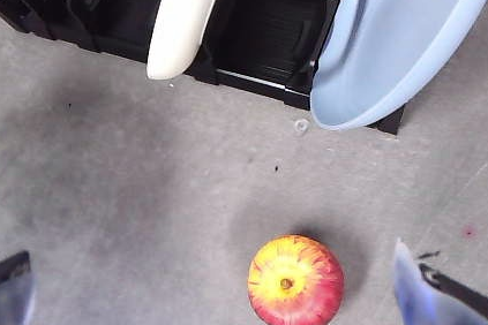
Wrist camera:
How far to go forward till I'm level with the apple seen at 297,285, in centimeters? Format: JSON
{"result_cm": 19.3}

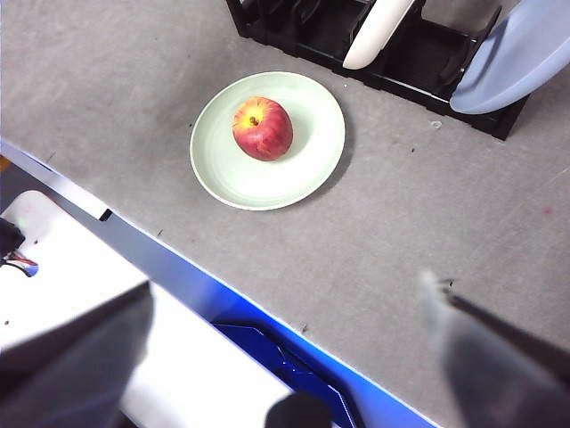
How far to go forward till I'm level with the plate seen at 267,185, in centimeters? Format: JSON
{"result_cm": 36.7}

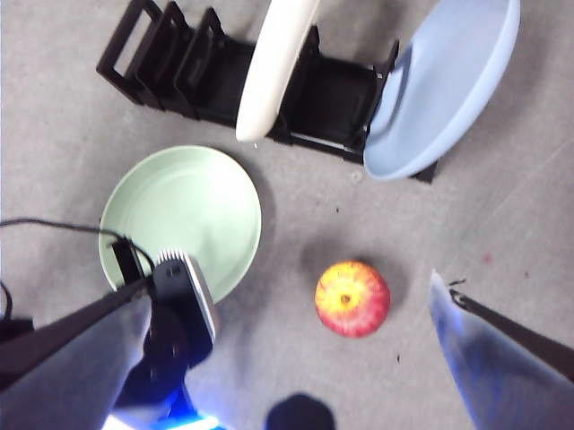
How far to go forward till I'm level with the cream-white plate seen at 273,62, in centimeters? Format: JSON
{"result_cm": 22.2}

